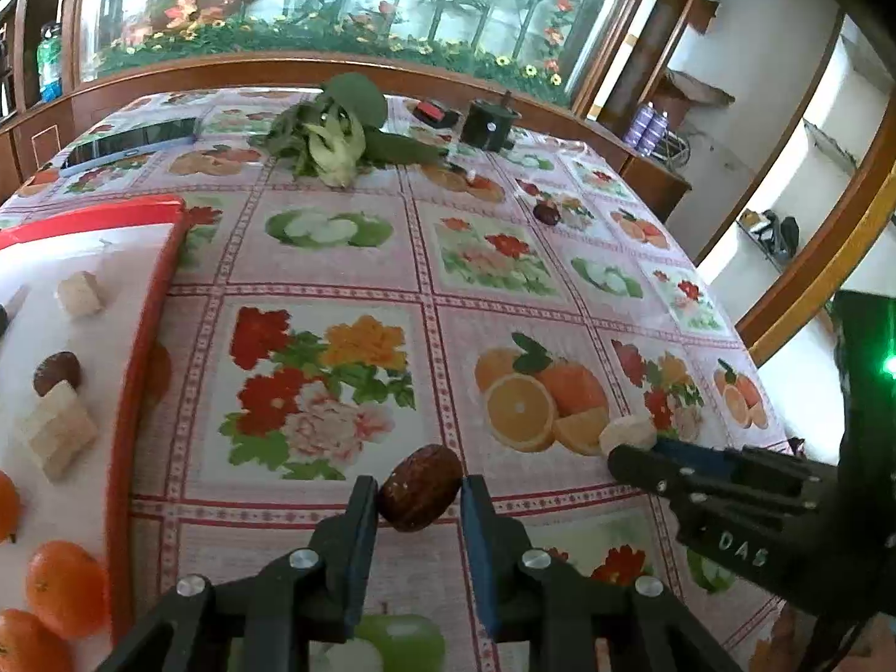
Since the phone at [150, 138] won't move, the green fruit at [411, 642] must go to the left in the image to meet it.
Pushing the green fruit at [411, 642] to the phone at [150, 138] moves it, in depth from the camera, farther
the small dark fruit at [421, 488] is the destination; in depth from the camera, the phone at [150, 138] goes closer
Left/right direction to push the phone at [150, 138] to the small dark fruit at [421, 488]: right.
